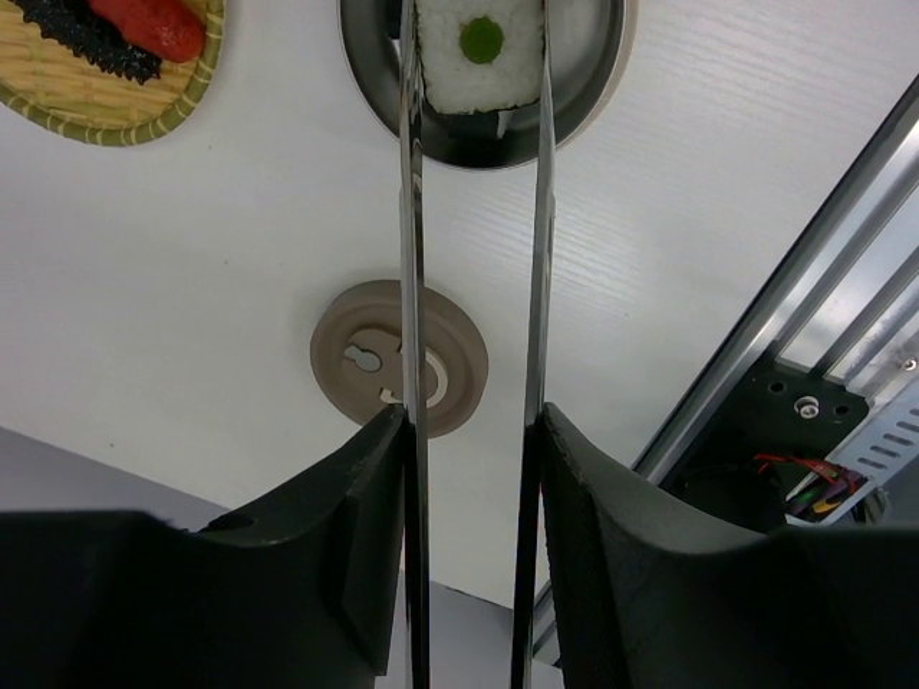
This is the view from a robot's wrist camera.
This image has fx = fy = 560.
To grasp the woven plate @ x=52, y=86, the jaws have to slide left.
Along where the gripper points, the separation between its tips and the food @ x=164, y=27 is 0.182 m.
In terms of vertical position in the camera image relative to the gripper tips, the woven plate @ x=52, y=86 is further up.
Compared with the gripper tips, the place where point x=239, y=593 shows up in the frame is lower.
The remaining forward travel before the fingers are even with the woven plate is 0.213 m.
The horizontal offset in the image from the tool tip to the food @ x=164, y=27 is 0.137 m left.
